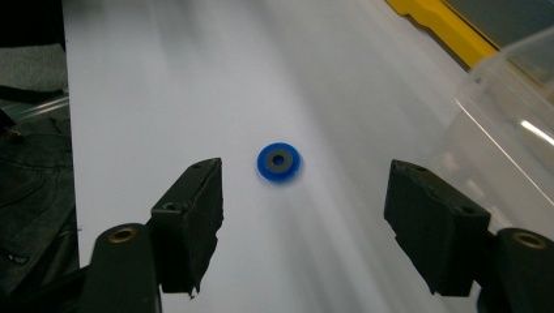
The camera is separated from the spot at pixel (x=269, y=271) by 16.6 centimeters.
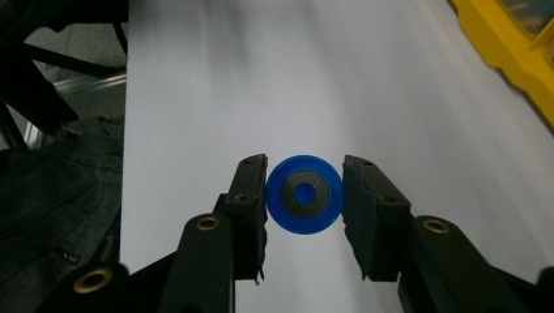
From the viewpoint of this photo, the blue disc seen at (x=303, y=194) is 8.8 centimeters away.
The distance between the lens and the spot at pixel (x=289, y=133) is 21.9 centimeters.
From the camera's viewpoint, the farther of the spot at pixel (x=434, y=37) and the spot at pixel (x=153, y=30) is the spot at pixel (x=153, y=30).
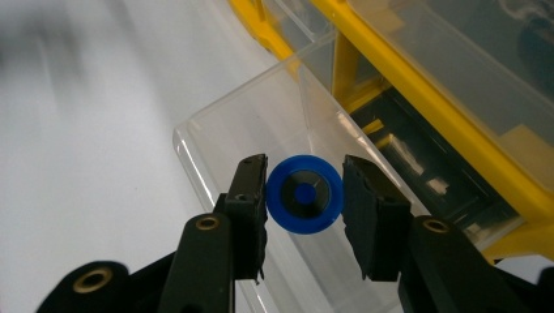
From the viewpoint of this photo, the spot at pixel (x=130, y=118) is 28.0 centimeters away.
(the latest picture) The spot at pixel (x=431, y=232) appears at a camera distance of 6.5 centimeters.
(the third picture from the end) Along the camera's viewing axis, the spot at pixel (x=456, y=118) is 19.9 centimeters out.
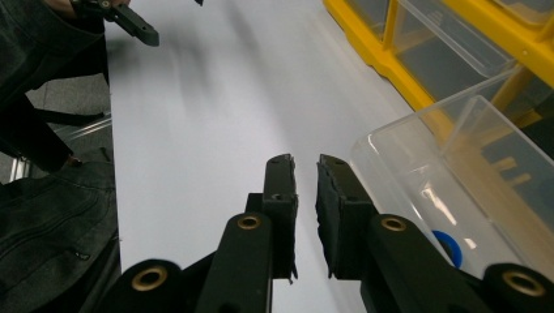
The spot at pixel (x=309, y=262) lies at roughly 22.5 centimeters from the camera.
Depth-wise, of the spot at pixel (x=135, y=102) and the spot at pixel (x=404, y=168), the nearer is the spot at pixel (x=404, y=168).
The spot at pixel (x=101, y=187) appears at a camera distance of 35.6 centimeters.
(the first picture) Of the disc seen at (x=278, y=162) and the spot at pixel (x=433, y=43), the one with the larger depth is the spot at pixel (x=433, y=43).
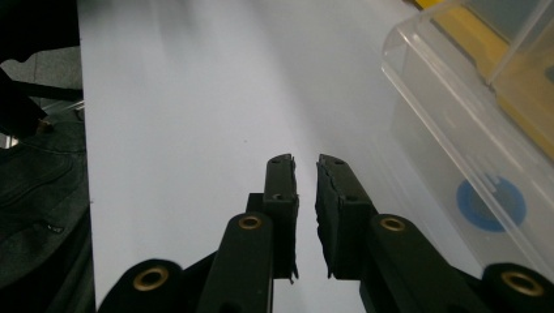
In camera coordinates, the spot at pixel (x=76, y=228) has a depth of 27.5 centimeters.
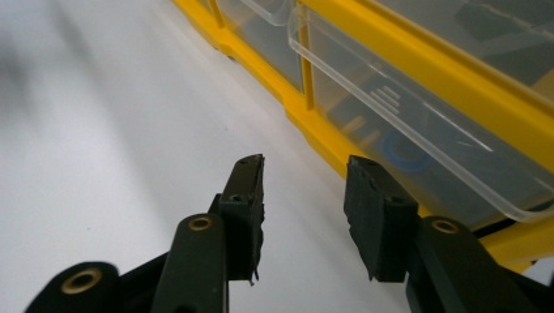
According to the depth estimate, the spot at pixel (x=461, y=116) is 9.0 centimeters from the camera.
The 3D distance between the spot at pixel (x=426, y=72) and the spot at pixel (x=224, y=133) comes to 16.5 centimeters.
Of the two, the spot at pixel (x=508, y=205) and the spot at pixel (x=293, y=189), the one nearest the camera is the spot at pixel (x=508, y=205).
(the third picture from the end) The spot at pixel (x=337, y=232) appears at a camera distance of 7.6 centimeters.
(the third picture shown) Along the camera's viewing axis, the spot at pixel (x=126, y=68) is 30.8 centimeters out.
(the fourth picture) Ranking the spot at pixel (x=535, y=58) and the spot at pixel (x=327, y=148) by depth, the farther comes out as the spot at pixel (x=327, y=148).
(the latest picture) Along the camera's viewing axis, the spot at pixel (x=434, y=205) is 13.4 centimeters out.
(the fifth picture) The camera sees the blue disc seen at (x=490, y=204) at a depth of 16.3 centimeters.
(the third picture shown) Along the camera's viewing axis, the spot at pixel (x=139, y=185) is 25.0 centimeters out.
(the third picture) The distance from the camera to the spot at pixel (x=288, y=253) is 20.8 centimeters.
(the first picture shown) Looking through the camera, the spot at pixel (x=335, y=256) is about 16.7 centimeters away.
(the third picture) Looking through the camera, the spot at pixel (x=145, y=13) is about 33.9 centimeters away.
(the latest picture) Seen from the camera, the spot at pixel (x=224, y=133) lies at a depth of 22.6 centimeters.
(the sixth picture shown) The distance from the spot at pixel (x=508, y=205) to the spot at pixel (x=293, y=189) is 12.2 centimeters.
